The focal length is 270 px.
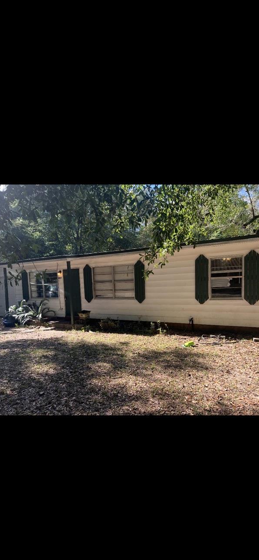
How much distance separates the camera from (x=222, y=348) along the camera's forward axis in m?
5.95

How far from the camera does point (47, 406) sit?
11.3 ft

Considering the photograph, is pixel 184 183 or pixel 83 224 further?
pixel 83 224

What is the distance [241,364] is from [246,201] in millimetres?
13161

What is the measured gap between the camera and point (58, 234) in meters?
18.4

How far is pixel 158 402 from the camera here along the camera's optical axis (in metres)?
3.38

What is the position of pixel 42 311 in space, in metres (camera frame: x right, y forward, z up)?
(-3.36, 10.62, -1.24)

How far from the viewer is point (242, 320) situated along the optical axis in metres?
7.02

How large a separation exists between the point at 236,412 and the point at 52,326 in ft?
25.6

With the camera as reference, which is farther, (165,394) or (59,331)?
(59,331)

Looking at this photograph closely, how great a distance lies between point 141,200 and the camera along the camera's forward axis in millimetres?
4695

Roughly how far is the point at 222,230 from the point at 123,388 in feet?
42.6

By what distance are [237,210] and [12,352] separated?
12.8 m

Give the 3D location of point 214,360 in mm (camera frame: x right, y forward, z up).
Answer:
(1639, 5130, -1546)

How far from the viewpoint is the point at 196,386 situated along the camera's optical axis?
3.90 m

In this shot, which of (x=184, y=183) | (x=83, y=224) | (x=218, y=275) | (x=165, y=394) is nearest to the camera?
(x=184, y=183)

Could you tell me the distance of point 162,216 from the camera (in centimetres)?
458

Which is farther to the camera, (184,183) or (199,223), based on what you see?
(199,223)

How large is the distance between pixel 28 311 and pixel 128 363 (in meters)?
6.84

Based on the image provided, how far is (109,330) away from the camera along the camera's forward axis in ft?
28.3

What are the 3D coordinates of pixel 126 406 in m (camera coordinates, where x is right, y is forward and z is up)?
(-0.03, 3.30, -1.58)

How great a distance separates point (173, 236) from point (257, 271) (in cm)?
288

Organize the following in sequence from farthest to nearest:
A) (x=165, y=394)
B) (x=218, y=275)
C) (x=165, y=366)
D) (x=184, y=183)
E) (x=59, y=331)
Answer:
(x=59, y=331) → (x=218, y=275) → (x=165, y=366) → (x=165, y=394) → (x=184, y=183)
